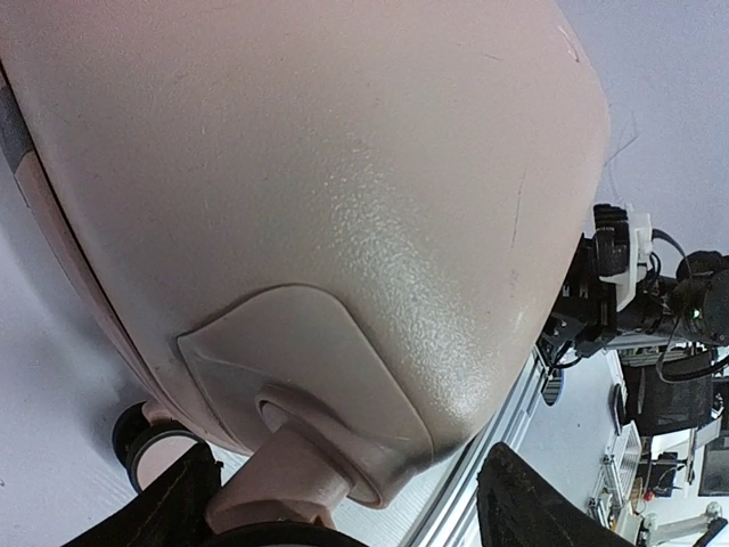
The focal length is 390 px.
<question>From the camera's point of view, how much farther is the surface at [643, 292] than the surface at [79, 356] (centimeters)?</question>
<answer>The surface at [643, 292] is 6.1 cm farther back.</answer>
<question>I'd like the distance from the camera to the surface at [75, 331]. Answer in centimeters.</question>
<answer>It's about 20.7 cm away.</answer>
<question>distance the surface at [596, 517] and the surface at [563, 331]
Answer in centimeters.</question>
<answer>About 74.3 cm apart.</answer>
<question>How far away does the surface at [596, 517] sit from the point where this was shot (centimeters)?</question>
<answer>Roughly 64.6 cm.</answer>
